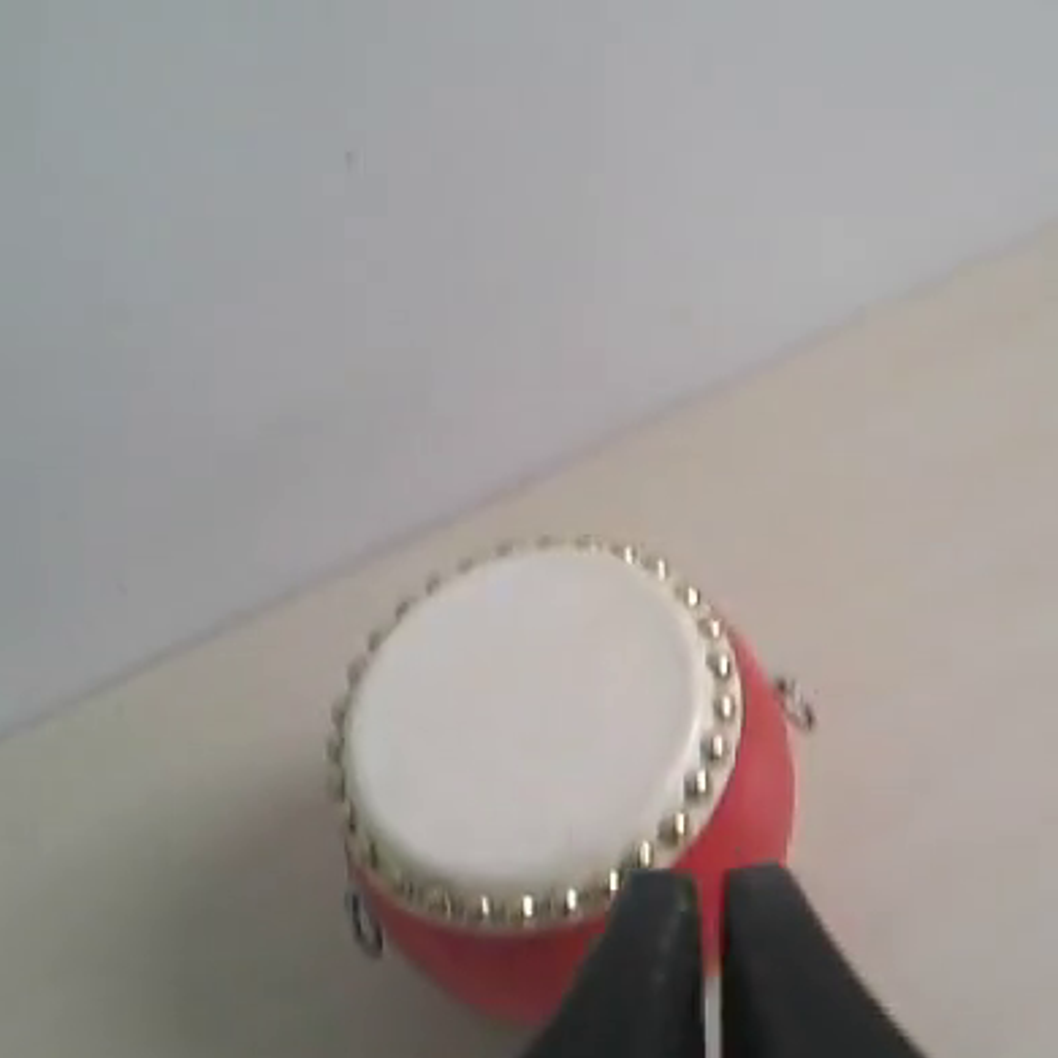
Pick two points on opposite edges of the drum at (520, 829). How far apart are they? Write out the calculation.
Real size ~ 13.4 cm
Endpoints: (423, 967), (692, 585)
Size in the image = sqrt((692 - 423)**2 + (967 - 585)**2) = 467 px
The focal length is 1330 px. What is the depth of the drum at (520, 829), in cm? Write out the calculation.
Depth = focal length * real size / size in the image = 1330 * 13.4 / 467 = 38.2 cm
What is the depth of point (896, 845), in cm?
44.7
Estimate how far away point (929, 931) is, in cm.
42.9
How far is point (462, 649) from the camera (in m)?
0.39
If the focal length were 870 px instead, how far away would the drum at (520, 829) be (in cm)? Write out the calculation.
Depth = focal length * real size / size in the image = 870 * 13.4 / 467 = 25.0 cm
